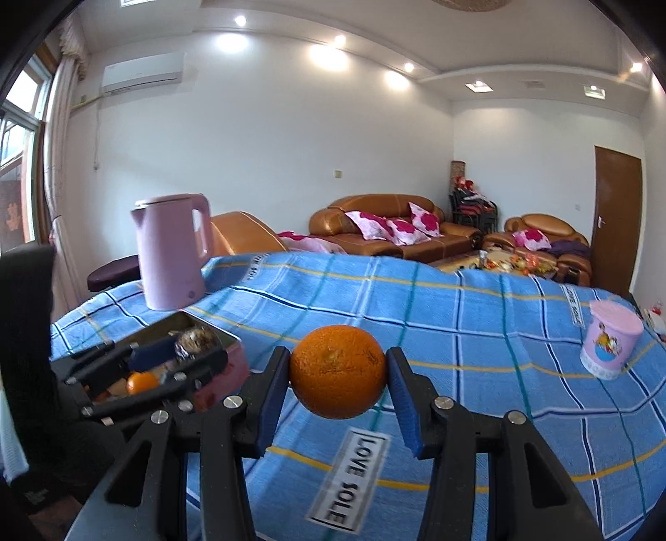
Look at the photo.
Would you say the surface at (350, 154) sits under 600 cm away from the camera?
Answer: Yes
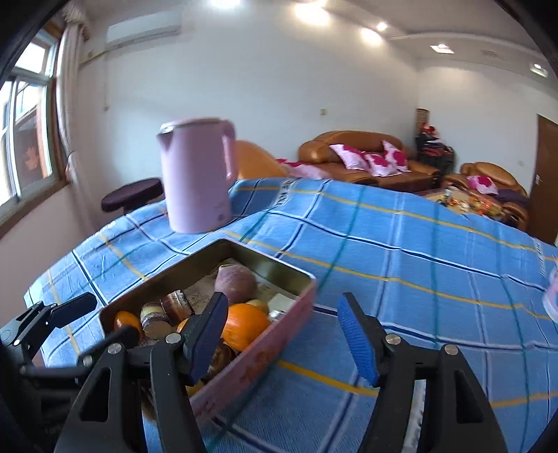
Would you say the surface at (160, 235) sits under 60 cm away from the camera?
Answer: Yes
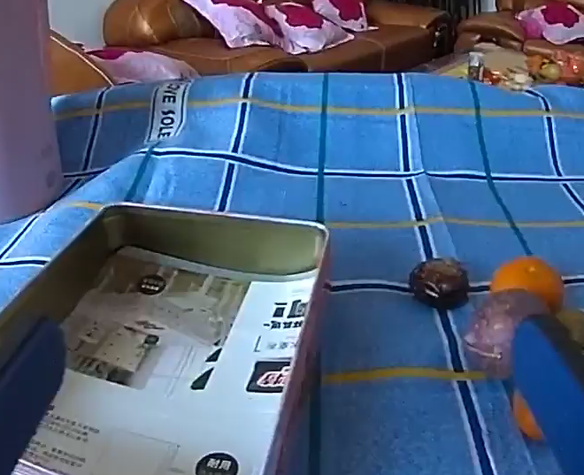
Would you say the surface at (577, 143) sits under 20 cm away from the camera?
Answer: No
